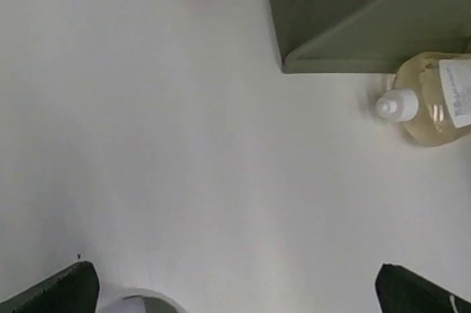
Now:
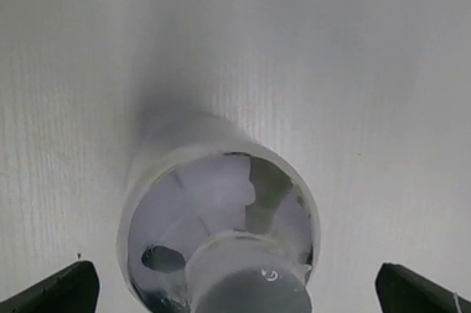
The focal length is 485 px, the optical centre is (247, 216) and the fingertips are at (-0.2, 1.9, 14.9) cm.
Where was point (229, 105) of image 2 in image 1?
[115, 274]
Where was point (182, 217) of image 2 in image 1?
out of view
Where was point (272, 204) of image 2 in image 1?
out of view
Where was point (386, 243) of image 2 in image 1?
out of view
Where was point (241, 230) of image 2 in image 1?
out of view
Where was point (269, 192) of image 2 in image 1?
out of view
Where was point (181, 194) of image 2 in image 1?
out of view
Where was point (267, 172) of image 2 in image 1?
[157, 308]
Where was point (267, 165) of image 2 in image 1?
[156, 302]
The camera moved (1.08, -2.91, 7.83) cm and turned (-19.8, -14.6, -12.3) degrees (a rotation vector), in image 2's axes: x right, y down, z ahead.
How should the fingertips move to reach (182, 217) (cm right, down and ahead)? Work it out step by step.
In image 1: out of view, so can't triangulate
Depth ~ 15.9 cm
Right of the camera = (x - centre x) * depth / focal length = (182 - 247) * 15.9 / 485 = -2.1 cm
Down from the camera = (y - centre y) * depth / focal length = (217 - 216) * 15.9 / 485 = 0.0 cm
Offset = (right, down, depth) - fingertips = (-2.1, 0.0, 15.9) - (-0.2, 1.9, 14.9) = (-1.9, -1.9, 1.0) cm
Between the fingers? no
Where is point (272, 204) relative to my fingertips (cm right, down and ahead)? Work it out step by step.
In image 1: out of view, so can't triangulate
Depth ~ 16.4 cm
Right of the camera = (x - centre x) * depth / focal length = (272 - 247) * 16.4 / 485 = 0.8 cm
Down from the camera = (y - centre y) * depth / focal length = (204 - 216) * 16.4 / 485 = -0.4 cm
Offset = (right, down, depth) - fingertips = (0.8, -0.4, 16.4) - (-0.2, 1.9, 14.9) = (1.0, -2.3, 1.5) cm
Between the fingers? no
